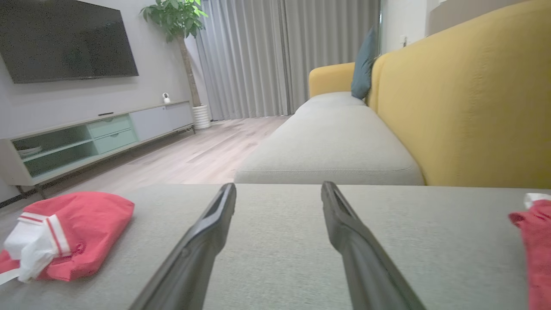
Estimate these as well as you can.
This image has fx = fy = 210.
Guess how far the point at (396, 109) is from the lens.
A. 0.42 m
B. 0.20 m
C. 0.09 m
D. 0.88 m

D.

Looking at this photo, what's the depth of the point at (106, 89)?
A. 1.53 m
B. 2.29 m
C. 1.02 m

B.

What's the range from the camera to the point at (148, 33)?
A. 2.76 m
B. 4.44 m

A.

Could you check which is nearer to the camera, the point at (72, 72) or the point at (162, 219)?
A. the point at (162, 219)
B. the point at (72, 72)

A.

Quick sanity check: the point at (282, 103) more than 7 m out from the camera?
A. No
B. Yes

A.

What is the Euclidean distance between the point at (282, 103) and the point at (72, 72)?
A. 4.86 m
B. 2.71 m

B.

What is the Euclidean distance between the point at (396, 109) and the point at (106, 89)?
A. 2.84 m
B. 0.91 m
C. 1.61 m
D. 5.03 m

A.

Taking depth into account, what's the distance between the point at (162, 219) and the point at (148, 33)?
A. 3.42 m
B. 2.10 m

A.

